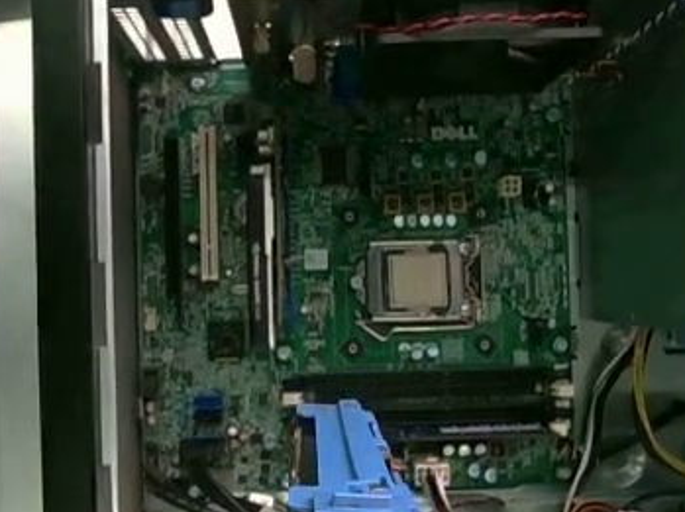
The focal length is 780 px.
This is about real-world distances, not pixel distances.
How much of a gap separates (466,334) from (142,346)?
18.4 centimetres

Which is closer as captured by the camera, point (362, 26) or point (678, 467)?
point (362, 26)

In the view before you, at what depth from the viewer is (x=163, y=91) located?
0.441 metres

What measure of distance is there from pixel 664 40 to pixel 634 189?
7.1 cm

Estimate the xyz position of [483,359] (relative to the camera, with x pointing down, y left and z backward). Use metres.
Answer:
(0.059, -0.080, -0.445)

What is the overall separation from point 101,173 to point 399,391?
220 mm

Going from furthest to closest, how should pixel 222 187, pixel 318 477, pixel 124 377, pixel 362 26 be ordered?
pixel 222 187 → pixel 124 377 → pixel 362 26 → pixel 318 477

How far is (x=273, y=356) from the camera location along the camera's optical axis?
1.435 feet

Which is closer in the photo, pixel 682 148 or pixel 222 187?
pixel 682 148

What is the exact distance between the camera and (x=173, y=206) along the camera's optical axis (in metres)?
0.434

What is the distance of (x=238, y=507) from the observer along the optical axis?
14.63 inches

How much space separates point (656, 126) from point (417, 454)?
210 millimetres

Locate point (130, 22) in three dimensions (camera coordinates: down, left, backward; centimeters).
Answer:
(-11.0, 10.1, -36.4)

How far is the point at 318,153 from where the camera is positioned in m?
0.445

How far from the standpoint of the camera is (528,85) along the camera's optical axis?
394mm

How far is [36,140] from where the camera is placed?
281 millimetres

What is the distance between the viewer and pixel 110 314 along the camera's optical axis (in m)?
0.286

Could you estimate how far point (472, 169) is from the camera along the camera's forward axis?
449 mm

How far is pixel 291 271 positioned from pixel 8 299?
16.9 centimetres

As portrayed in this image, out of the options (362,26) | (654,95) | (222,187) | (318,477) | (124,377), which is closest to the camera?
(318,477)

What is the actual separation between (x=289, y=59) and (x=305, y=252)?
10.8cm

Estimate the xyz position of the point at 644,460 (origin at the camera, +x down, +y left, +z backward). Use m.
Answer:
(0.118, -0.174, -0.452)
